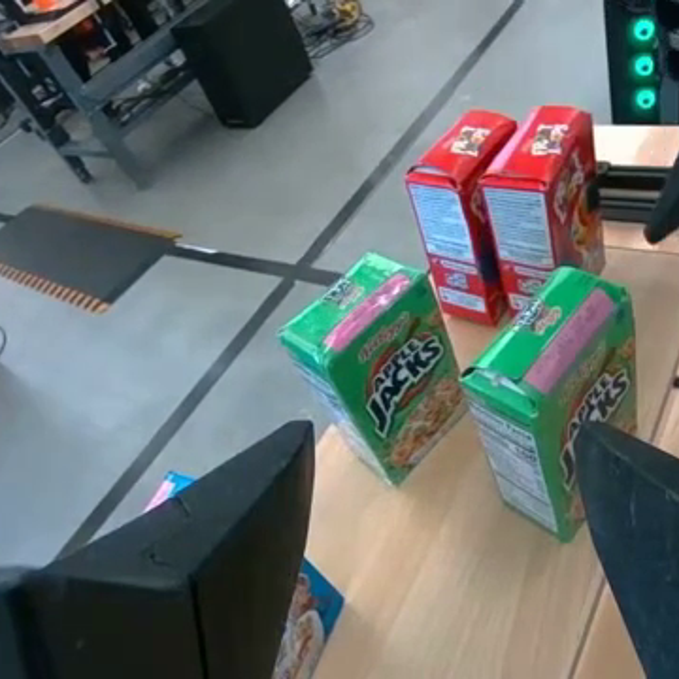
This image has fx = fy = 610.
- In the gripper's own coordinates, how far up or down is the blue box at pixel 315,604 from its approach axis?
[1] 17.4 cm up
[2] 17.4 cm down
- 2
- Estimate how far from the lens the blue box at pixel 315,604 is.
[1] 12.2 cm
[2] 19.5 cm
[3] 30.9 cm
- 3
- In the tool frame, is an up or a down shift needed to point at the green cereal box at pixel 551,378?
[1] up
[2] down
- 2
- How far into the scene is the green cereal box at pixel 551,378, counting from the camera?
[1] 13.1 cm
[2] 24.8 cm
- 2
